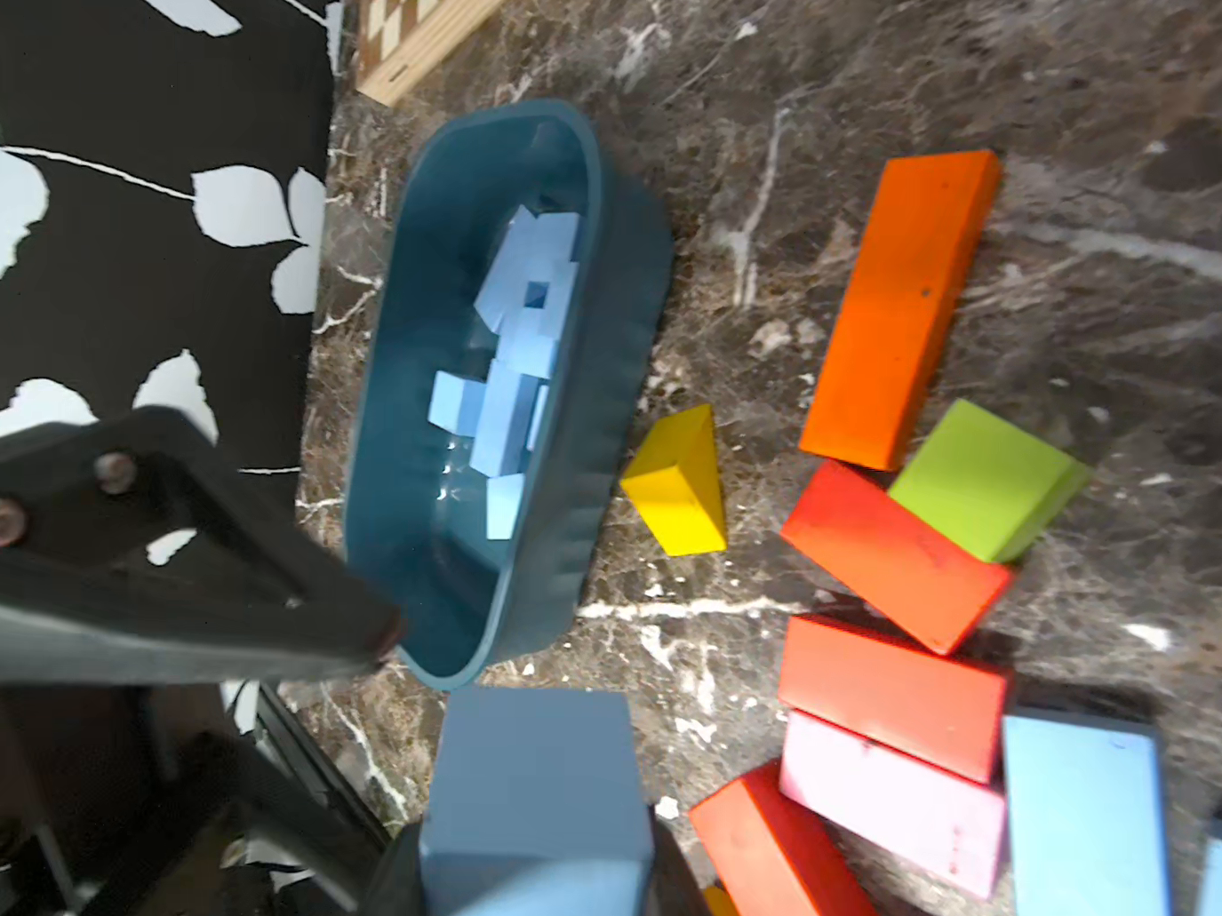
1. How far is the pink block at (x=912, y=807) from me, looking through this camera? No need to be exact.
18 cm.
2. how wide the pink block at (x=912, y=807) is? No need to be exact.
3 cm.
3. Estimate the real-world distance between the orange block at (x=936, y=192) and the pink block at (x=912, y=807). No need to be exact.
17 cm.
